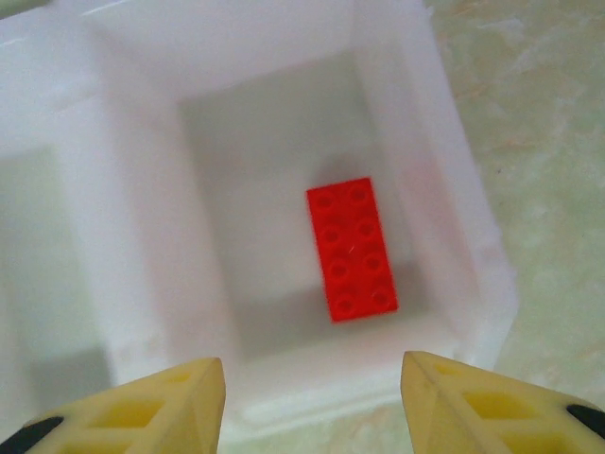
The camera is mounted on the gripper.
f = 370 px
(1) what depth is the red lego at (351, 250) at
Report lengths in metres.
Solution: 0.169 m
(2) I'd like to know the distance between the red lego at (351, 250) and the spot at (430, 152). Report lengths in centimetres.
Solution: 6.3 cm
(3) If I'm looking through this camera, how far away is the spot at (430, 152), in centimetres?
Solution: 12.0 cm
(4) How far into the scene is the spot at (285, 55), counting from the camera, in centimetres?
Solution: 18.2 cm
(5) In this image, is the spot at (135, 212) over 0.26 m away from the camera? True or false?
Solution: False
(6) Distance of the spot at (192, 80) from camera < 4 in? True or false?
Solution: False
